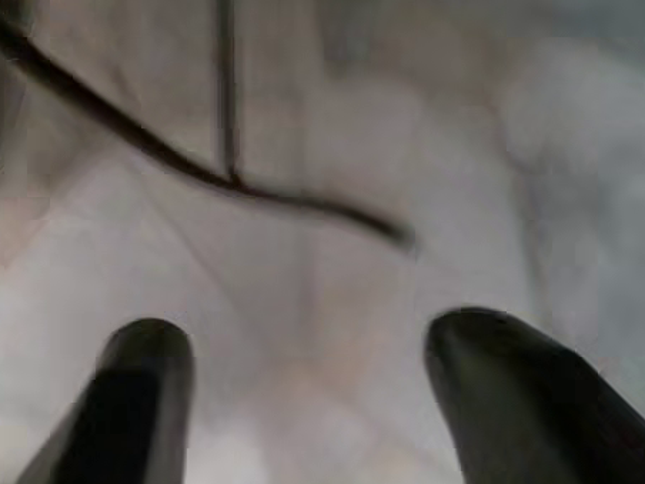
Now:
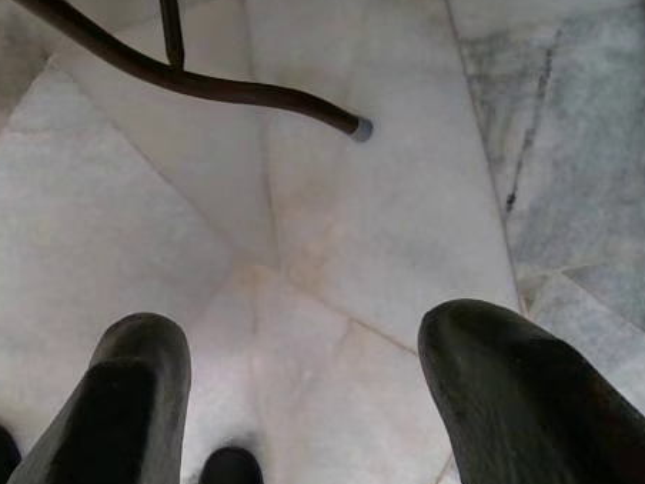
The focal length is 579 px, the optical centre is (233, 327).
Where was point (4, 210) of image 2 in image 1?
[47, 286]
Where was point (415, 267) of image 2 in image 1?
hidden
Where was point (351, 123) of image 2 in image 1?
[395, 234]
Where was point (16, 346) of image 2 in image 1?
[42, 422]
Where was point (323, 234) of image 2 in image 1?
[359, 341]
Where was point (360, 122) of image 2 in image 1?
[404, 234]
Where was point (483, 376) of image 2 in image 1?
on the gripper
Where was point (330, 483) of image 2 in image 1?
out of view
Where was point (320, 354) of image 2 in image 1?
[346, 463]
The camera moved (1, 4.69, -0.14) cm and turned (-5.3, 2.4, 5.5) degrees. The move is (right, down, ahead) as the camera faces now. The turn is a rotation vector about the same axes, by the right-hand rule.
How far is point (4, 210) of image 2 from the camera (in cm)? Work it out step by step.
In image 1: (47, 286)
Lens distortion: small
With the camera's turn undone = (47, 286) rotated by (5.3, -2.4, -5.5) degrees = (12, 250)
Parallax in y = 250 - 210 = 40 px
Pixels from centre = 250 - 327 = -77 px
Depth = (focal length * move down - pixels from centre * move ahead) / parallax = (579 * 4.69 - (-77) * (-0.14)) / 40 = (2715.51 - 10.78) / 40 = 2704.73 / 40 = 67.6 cm
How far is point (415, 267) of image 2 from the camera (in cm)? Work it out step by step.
In image 1: hidden, so can't triangulate
Depth ≈ 64.4 cm
